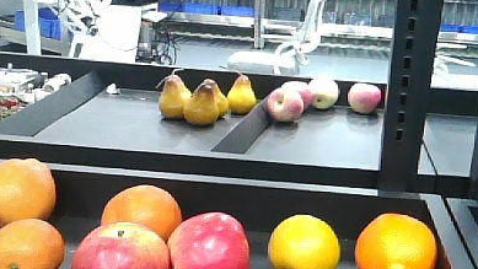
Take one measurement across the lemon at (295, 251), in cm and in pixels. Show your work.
Actual size ≈ 8.2 cm
Endpoints: (268, 251), (339, 251)
Size in pixels = 339 - 268 = 71 px
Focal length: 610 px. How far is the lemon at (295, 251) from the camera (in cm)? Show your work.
Distance = focal length · actual size / size in pixels = 610 · 8.2 / 71 = 70.5 cm
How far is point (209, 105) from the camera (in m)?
1.34
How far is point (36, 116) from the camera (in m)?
1.25
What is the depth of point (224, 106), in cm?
141.0
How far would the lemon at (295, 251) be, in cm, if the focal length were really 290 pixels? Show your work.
Distance = focal length · actual size / size in pixels = 290 · 8.2 / 71 = 33.5 cm
